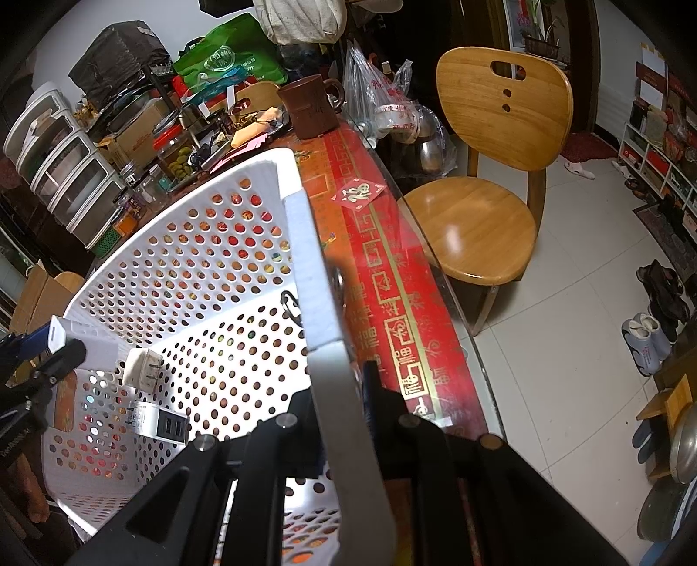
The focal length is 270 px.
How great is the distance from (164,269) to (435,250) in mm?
649

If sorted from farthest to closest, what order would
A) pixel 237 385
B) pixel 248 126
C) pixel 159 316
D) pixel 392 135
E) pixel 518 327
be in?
pixel 518 327, pixel 392 135, pixel 248 126, pixel 159 316, pixel 237 385

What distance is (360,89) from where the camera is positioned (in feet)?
1.98

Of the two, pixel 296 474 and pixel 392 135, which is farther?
pixel 392 135

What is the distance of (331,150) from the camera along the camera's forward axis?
39.9cm

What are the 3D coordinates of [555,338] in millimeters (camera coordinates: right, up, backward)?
(809, -153, -785)

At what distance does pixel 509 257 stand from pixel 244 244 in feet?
2.19

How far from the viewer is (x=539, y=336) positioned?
81.2cm

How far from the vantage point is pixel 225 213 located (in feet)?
0.59

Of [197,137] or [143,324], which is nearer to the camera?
[143,324]

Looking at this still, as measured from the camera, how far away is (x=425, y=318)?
20.3 centimetres

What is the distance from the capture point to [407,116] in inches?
24.97

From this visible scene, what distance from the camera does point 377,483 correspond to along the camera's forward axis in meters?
0.05

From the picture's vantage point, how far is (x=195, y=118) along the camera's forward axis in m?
0.52

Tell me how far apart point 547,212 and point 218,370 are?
1573 millimetres

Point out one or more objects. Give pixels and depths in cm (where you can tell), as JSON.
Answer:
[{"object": "multi-port USB charger", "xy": [157, 420]}, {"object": "wooden chair", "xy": [473, 226], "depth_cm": 69.7}, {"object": "white plug adapter", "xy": [142, 368], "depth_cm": 22.9}]

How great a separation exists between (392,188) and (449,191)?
0.61 meters

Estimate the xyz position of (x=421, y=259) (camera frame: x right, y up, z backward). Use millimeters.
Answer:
(69, 36, -233)
